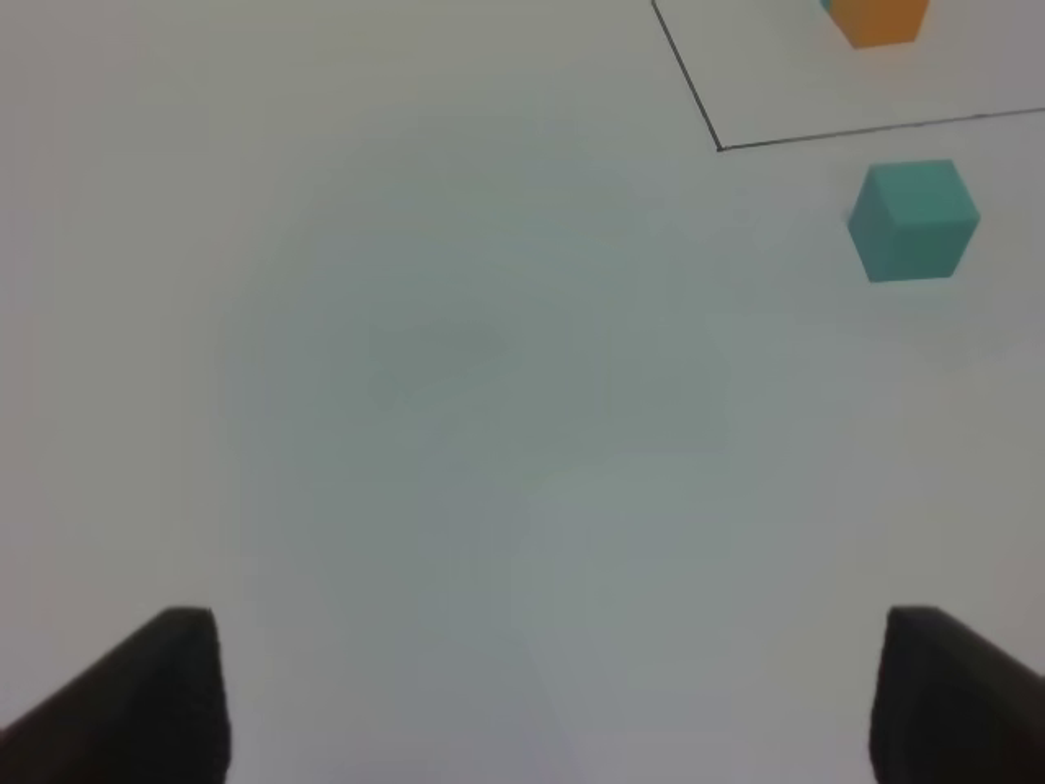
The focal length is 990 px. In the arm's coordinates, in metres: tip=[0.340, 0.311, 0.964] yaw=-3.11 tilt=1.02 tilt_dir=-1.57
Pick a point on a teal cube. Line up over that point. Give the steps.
Teal cube: at (916, 216)
Spot straight below the gripper: below the picture
Gap right in the picture ≈ 0.186 m
Gap up in the picture ≈ 0.286 m
Picture right, in the arm's axes = (cos(yaw), sin(yaw)) = (cos(-3.11), sin(-3.11)) = (-1.000, -0.032)
Picture up, in the arm's axes = (-sin(yaw), cos(yaw)) = (0.032, -1.000)
Move = gap right × picture right + gap up × picture up = 0.186 × (-1.000, -0.032) + 0.286 × (0.032, -1.000) = (-0.177, -0.292) m
Goal = tip + move = (0.340, 0.311) + (-0.177, -0.292) = (0.163, 0.019) m
Length of the move = √((-0.177)² + (-0.292)²) = 0.341 m
Lined up already (within 0.02 m)? 0.341 ≥ 0.02, so no
